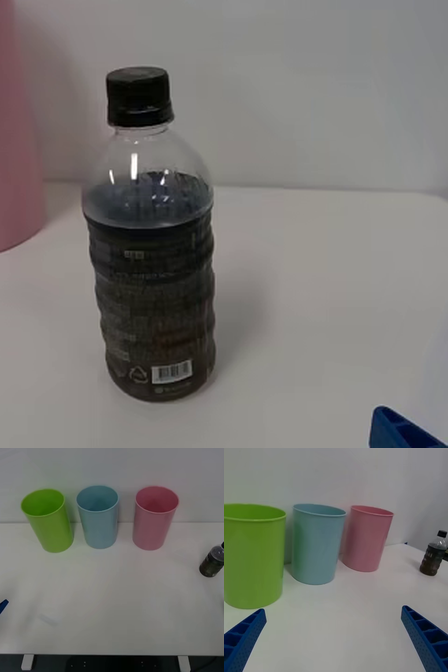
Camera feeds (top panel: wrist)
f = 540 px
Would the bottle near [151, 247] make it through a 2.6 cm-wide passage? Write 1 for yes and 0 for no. 0
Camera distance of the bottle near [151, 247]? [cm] 26.4 cm
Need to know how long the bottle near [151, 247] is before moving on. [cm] 18.5 cm
